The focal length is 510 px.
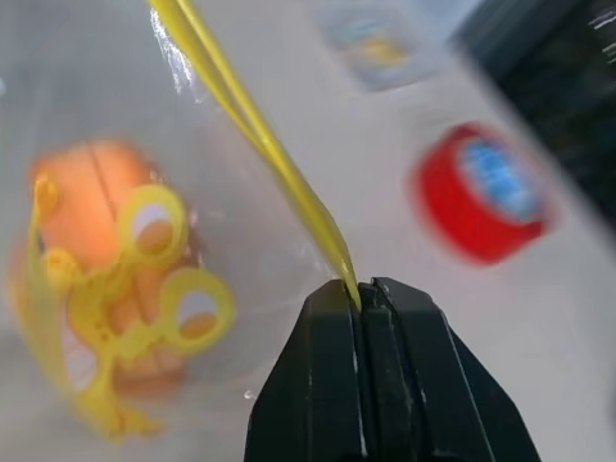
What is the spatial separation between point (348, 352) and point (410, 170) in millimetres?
351

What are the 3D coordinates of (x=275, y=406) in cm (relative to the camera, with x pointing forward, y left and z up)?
(6.3, 0.4, -2.2)

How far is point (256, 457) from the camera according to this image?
59 mm

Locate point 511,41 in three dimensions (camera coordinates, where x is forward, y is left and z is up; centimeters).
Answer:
(82.8, -33.4, 31.0)

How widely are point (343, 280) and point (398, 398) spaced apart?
0.103 feet

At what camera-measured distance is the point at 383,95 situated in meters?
0.442

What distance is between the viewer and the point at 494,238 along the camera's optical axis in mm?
370

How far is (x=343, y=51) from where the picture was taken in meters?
0.435

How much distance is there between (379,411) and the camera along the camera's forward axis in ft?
0.205

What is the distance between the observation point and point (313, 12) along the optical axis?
452 millimetres

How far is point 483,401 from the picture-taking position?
0.208 ft

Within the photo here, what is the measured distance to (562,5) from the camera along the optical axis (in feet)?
2.906

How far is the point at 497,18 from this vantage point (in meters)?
0.737

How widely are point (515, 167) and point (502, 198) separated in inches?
1.89

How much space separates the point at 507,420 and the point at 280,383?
0.096 feet

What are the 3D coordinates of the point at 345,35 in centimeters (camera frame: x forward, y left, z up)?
(44.0, -3.3, 16.9)
